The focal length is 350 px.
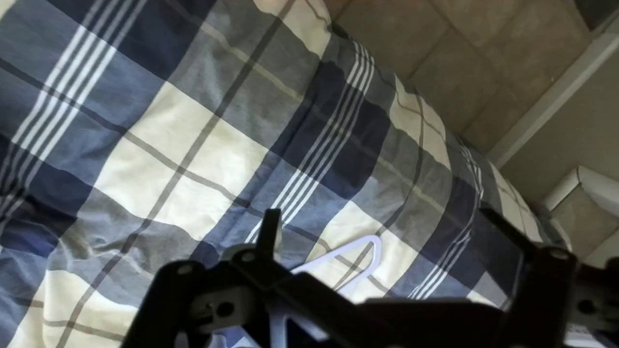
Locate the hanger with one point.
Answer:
(375, 251)

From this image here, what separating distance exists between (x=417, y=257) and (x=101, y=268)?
0.453m

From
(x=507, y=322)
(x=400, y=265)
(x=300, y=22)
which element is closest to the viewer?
(x=507, y=322)

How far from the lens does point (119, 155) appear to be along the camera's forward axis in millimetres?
417

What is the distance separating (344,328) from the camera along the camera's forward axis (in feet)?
0.253

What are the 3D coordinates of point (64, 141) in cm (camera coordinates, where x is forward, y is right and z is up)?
(40.4, -28.2, 3.9)

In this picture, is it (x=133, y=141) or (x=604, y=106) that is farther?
(x=604, y=106)

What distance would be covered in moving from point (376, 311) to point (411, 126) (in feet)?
1.614

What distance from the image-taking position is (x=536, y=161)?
1099 mm

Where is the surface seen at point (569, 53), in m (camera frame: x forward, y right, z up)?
(1.185, 0.860, 0.408)

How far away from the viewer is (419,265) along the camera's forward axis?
0.565 metres

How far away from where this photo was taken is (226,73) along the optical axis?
1.367 ft

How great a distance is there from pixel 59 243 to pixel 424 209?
49.9cm

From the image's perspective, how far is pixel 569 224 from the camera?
39.51 inches

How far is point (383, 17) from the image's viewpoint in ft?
3.432

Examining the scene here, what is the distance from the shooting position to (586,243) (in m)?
1.040

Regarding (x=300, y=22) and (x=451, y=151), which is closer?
(x=300, y=22)

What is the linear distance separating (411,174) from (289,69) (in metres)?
0.236
